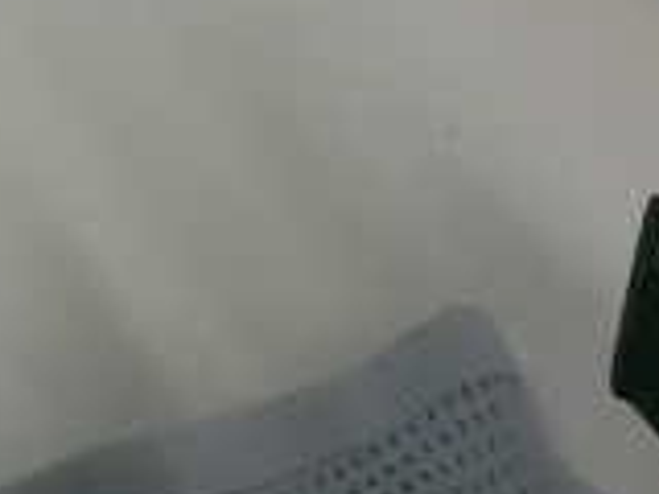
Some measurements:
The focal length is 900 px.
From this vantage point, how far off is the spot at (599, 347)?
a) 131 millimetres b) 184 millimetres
b) 184 millimetres
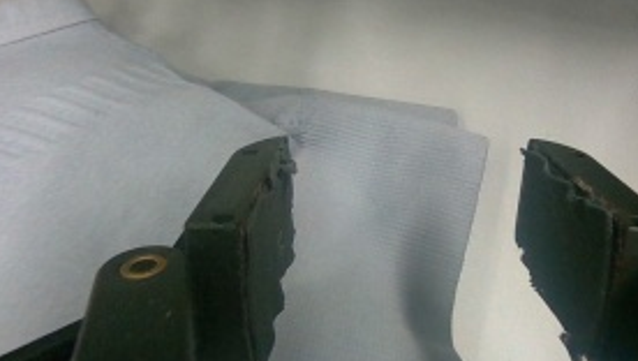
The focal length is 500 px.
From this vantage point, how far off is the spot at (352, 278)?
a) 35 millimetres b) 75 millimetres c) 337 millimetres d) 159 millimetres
d) 159 millimetres
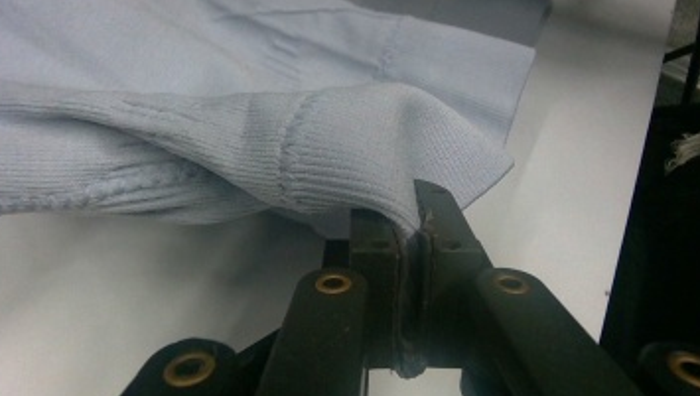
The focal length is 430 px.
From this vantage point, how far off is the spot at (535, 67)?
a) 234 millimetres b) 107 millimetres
a) 234 millimetres
